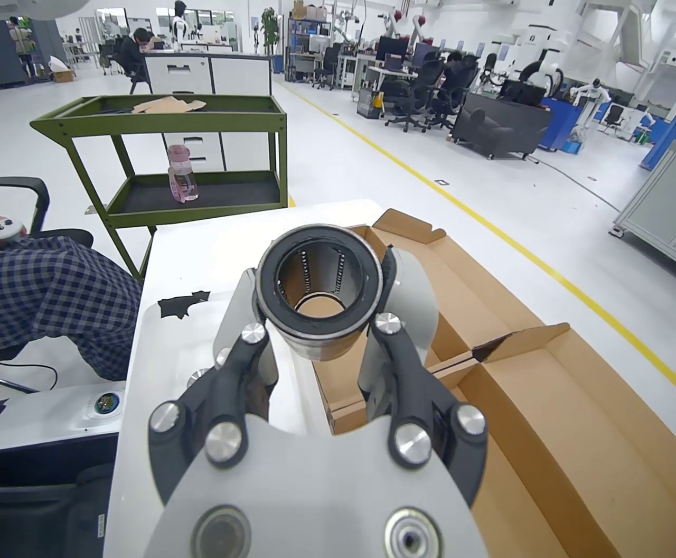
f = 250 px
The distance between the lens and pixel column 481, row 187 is 2.26 meters.
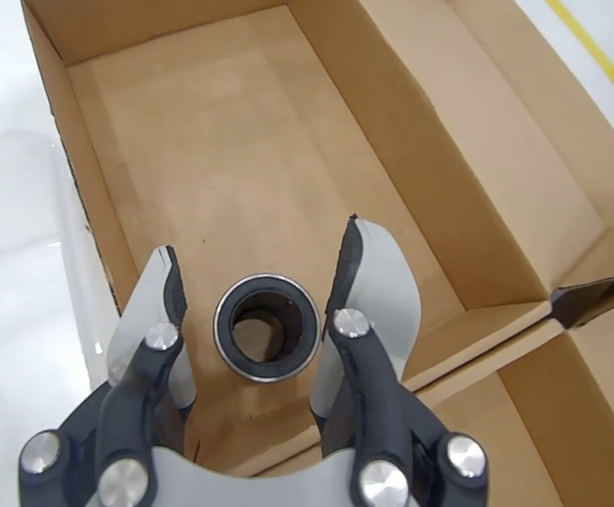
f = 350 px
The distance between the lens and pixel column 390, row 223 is 0.27 meters.
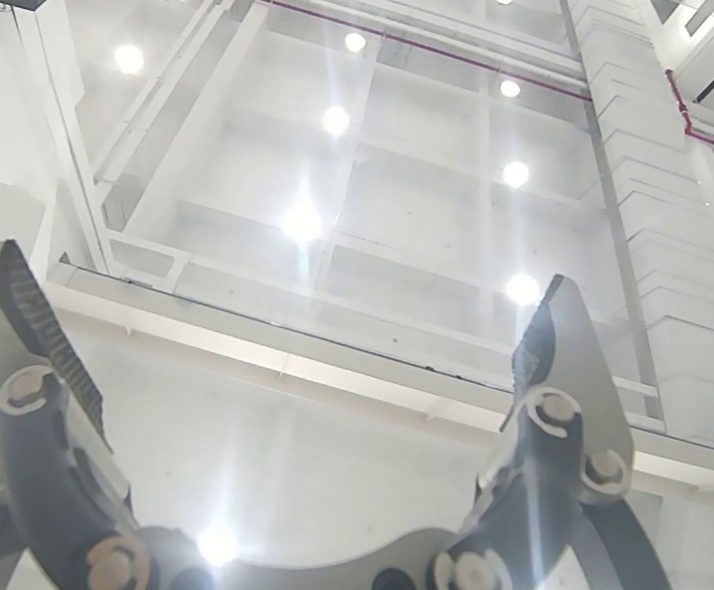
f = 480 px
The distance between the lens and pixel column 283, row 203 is 3.52 meters.
